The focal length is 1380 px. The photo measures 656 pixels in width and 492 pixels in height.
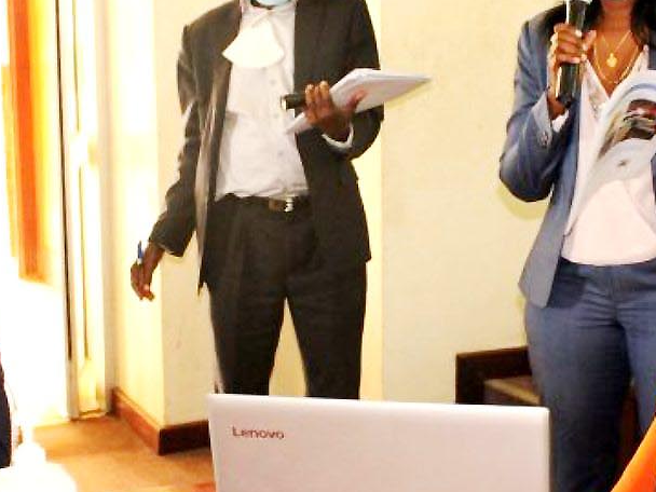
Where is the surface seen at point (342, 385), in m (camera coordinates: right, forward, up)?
(0.03, 3.17, -0.32)

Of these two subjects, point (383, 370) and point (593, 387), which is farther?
point (383, 370)

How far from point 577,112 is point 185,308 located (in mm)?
2206

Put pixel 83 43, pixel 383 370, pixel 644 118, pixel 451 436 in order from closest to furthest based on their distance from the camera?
pixel 451 436 → pixel 644 118 → pixel 383 370 → pixel 83 43

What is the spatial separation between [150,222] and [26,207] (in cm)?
125

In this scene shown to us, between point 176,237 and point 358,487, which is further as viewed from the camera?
point 176,237

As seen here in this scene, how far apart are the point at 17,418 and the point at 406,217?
1812 millimetres

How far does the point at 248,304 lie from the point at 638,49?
1.10m

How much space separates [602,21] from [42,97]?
3127 mm

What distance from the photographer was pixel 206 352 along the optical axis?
4464 mm

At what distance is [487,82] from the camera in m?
3.80

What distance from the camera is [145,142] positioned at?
14.3 ft

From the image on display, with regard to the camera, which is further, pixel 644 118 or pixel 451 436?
pixel 644 118

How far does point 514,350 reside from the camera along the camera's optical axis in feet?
12.8

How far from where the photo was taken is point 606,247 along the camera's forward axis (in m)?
2.40

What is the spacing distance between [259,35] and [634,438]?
132cm

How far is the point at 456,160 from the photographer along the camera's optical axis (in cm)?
378

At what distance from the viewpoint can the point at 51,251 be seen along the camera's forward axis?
5.38 meters

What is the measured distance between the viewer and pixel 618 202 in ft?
7.90

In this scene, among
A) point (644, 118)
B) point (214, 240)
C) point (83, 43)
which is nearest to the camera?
point (644, 118)

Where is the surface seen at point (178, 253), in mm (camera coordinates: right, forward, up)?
(-348, 3225, -16)

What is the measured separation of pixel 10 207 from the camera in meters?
5.80

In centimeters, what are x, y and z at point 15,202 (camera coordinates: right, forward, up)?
(-126, 558, 18)
